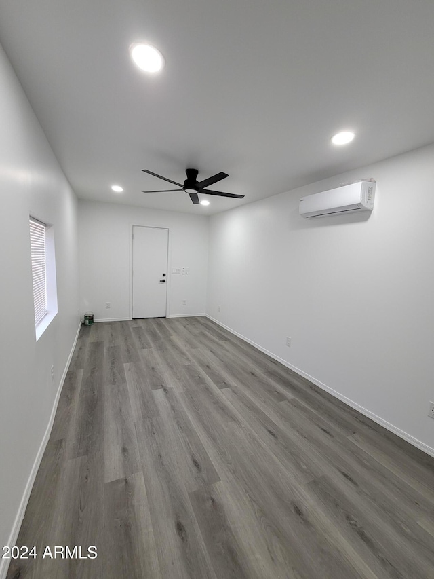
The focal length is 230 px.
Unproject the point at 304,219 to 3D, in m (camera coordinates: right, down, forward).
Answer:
(1.17, -0.93, 3.11)

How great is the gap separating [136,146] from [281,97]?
138 centimetres

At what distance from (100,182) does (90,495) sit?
359cm

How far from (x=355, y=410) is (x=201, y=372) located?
71.2 inches

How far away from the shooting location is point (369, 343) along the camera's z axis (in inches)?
93.8

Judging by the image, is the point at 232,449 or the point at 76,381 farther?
the point at 76,381

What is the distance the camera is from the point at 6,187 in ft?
3.89

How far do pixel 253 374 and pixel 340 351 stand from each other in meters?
1.12

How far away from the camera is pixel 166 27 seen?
103cm

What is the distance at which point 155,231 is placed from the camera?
529cm

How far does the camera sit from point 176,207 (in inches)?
191

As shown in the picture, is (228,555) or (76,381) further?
(76,381)

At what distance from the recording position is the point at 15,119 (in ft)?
4.38

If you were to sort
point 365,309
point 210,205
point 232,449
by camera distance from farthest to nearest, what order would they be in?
point 210,205 → point 365,309 → point 232,449

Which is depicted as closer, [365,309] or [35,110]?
[35,110]

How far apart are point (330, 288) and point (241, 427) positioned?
1834 millimetres

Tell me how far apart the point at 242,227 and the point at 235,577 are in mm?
4261

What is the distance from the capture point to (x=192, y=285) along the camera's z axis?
5.87 meters

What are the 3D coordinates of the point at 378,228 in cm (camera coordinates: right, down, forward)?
(158, -60, 229)

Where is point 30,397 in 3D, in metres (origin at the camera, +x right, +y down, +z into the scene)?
(-1.20, 0.69, 1.50)

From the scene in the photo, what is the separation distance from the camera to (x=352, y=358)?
2547 millimetres

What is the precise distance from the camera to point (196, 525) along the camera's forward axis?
4.37 feet

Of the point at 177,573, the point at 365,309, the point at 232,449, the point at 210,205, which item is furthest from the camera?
the point at 210,205
